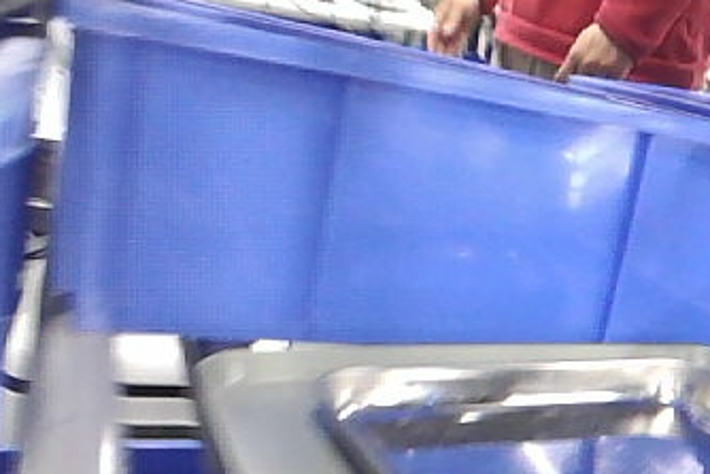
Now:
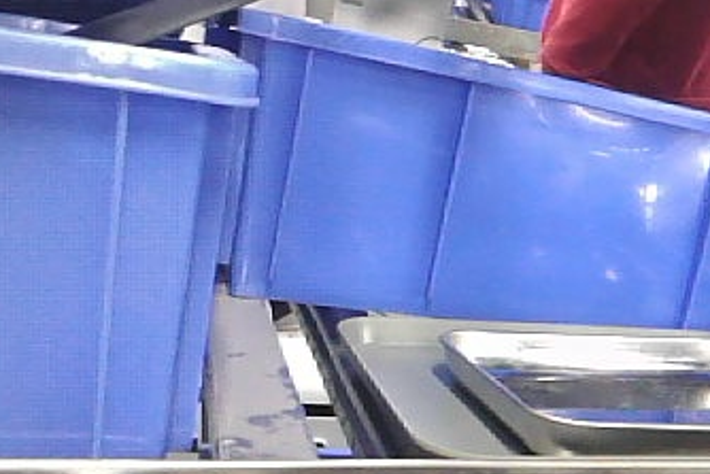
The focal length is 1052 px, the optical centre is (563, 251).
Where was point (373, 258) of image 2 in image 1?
[241, 280]
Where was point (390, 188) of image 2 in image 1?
[258, 200]
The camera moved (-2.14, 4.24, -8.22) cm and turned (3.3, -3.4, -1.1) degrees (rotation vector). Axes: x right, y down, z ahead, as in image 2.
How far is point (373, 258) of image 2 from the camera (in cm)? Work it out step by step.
Same point in image 1: (241, 280)
Lens distortion: small
Without the rotation = (241, 280) rotated by (-3.3, 3.4, 1.1) degrees = (306, 334)
Disparity in y = 334 - 258 = 76 px
Pixels from centre = 334 - 251 = 83 px
Depth = (focal length * move down - pixels from centre * move ahead) / disparity = (1052 * 4.24 - 83 * (-8.22)) / 76 = (4460.48 - (-682.26)) / 76 = 5142.74 / 76 = 67.7 cm
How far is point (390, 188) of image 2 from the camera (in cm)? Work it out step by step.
Same point in image 1: (258, 200)
Lens distortion: small
Without the rotation = (258, 200) rotated by (-3.3, 3.4, 1.1) degrees = (325, 256)
Disparity in y = 256 - 188 = 68 px
Pixels from centre = 256 - 251 = 5 px
Depth = (focal length * move down - pixels from centre * move ahead) / disparity = (1052 * 4.24 - 5 * (-8.22)) / 68 = (4460.48 - (-41.1)) / 68 = 4501.58 / 68 = 66.2 cm
